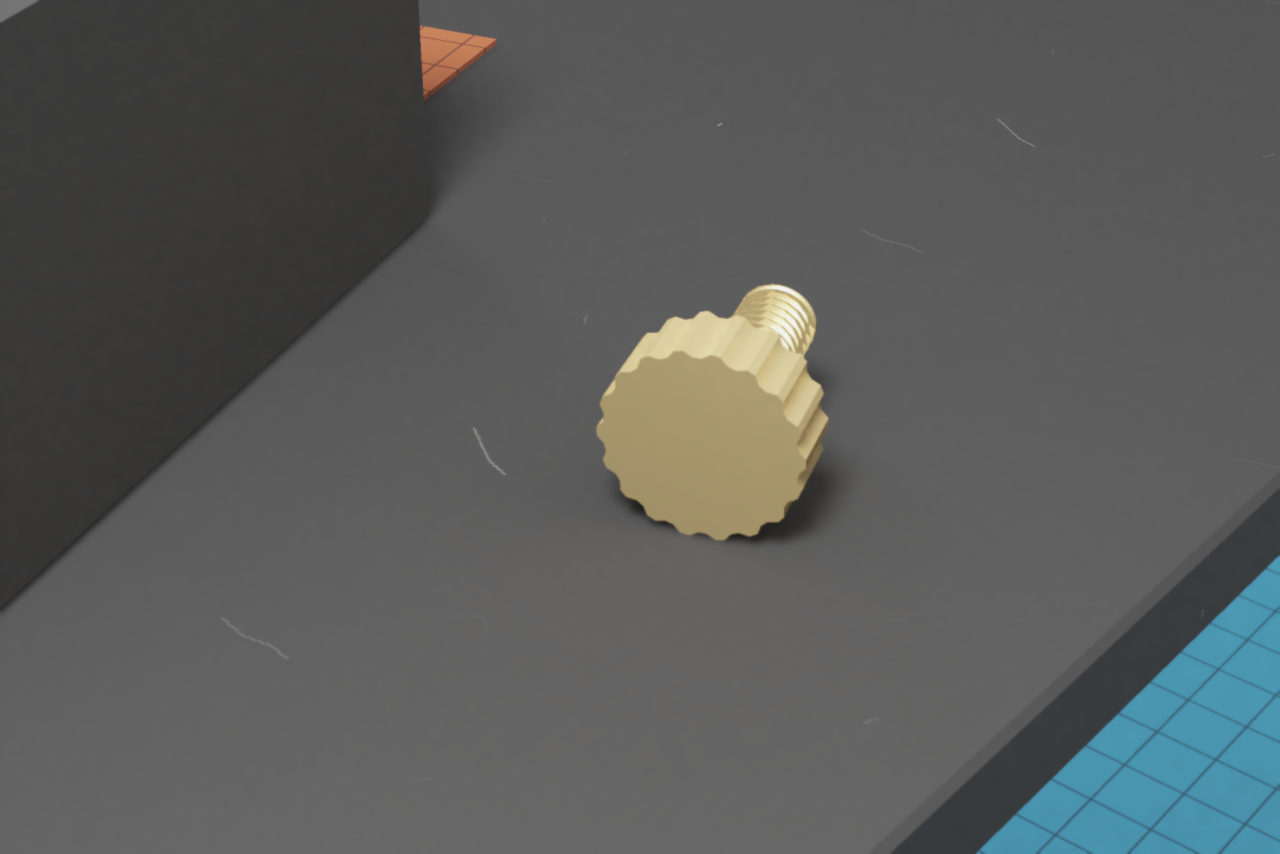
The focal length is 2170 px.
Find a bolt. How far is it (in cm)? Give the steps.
Position in the image: (718, 416)
Endpoints: (699, 313), (725, 538)
Size in the image = √((725 − 699)² + (538 − 313)²) = 226 px
Real size ≈ 5.1 cm
Distance from the camera = focal length × real size / size in the image = 2170 × 5.1 / 226 = 49.0 cm
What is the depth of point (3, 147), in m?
0.428
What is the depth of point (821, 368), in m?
0.546
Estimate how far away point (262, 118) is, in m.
0.517
